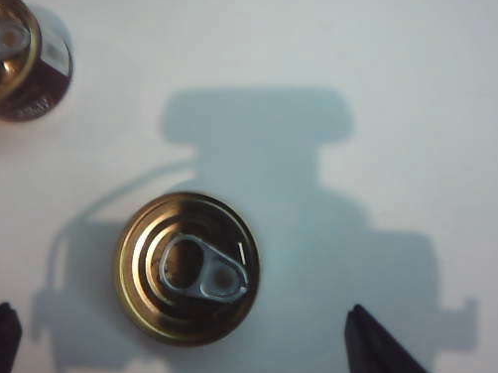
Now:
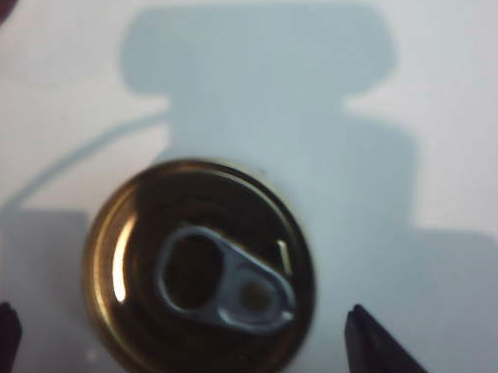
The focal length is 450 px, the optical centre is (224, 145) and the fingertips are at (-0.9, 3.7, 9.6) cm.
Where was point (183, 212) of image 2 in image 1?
[179, 226]
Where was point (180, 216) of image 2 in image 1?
[177, 228]
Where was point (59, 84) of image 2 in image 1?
[96, 147]
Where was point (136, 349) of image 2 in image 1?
[145, 315]
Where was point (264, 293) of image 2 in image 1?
[229, 276]
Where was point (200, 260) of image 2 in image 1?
[189, 256]
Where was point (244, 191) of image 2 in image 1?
[217, 212]
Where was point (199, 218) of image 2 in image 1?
[189, 229]
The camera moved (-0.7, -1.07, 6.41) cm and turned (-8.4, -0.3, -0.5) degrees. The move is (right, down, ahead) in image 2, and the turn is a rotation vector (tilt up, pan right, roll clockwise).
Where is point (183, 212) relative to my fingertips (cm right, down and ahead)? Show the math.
In image 1: (179, 226)
Lens distortion: small
Without the rotation = (179, 226) rotated by (8.4, 0.3, 0.5) degrees = (182, 159)
Parallax in y = 159 - 212 = -53 px
Pixels from centre = 159 - 145 = 14 px
Depth = (focal length · move down - pixels from centre · move ahead) / parallax = (450 · (-1.07) - 14 · 6.41) / (-53) = (-481.5 - 89.74) / (-53) = -571.24 / (-53) = 10.8 cm
Right of the camera = (x - centre x) · depth / focal length = (183 - 224) · 10.8 / 450 = -1.0 cm
Down from the camera = (y - centre y) · depth / focal length = (212 - 145) · 10.8 / 450 = 1.6 cm
Offset = (right, down, depth) - fingertips = (-1.0, 1.6, 10.8) - (-0.9, 3.7, 9.6) = (-0.1, -2.1, 1.2) cm
Would the fingertips close on that exact spot? no
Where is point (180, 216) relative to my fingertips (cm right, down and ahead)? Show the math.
In image 1: (177, 228)
Lens distortion: small
Without the rotation = (177, 228) rotated by (8.4, 0.3, 0.5) degrees = (180, 161)
Parallax in y = 161 - 216 = -55 px
Pixels from centre = 161 - 145 = 16 px
Depth = (focal length · move down - pixels from centre · move ahead) / parallax = (450 · (-1.07) - 16 · 6.41) / (-55) = (-481.5 - 102.56) / (-55) = -584.06 / (-55) = 10.6 cm
Right of the camera = (x - centre x) · depth / focal length = (180 - 224) · 10.6 / 450 = -1.0 cm
Down from the camera = (y - centre y) · depth / focal length = (216 - 145) · 10.6 / 450 = 1.7 cm
Offset = (right, down, depth) - fingertips = (-1.0, 1.7, 10.6) - (-0.9, 3.7, 9.6) = (-0.1, -2.0, 1.0) cm
Would the fingertips close on that exact spot? no
